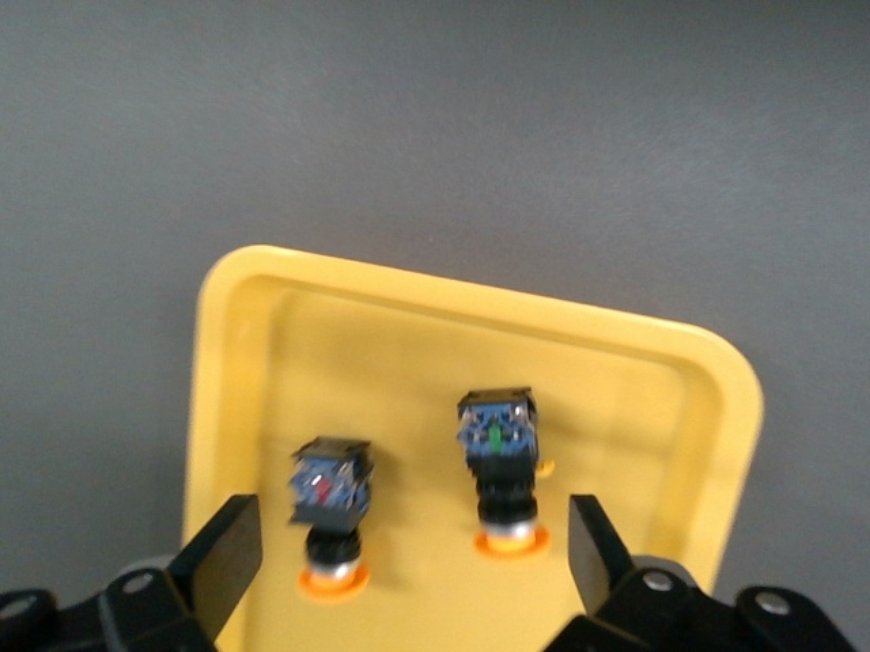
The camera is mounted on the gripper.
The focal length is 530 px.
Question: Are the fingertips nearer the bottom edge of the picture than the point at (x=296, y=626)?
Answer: No.

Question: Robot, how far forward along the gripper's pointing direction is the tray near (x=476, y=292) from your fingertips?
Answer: Around 82 millimeters to go.

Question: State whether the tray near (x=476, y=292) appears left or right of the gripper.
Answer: It's right for the tray near (x=476, y=292).

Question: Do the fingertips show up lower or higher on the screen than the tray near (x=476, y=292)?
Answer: The fingertips are lower in the picture.

